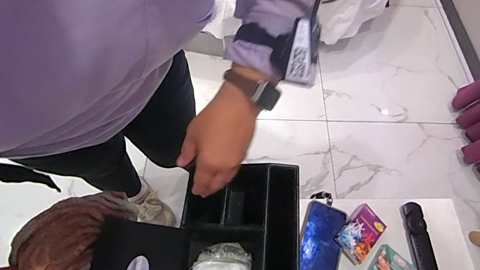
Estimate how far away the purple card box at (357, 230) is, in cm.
51.5
